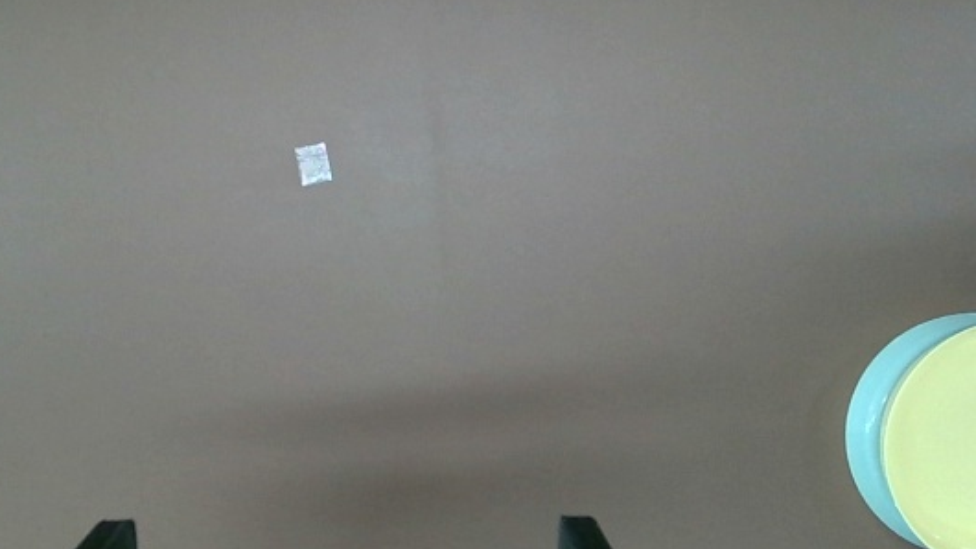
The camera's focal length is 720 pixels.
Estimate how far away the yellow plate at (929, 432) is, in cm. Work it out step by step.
Real size ≈ 14.2 cm
Edges: (929, 352), (929, 548)
Size in the image = 548 − 352 = 196 px
Depth = focal length × real size ÷ size in the image = 720 × 14.2 ÷ 196 = 52.2 cm
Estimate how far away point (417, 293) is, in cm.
54.1
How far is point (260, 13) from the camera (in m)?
0.538
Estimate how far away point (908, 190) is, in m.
0.518
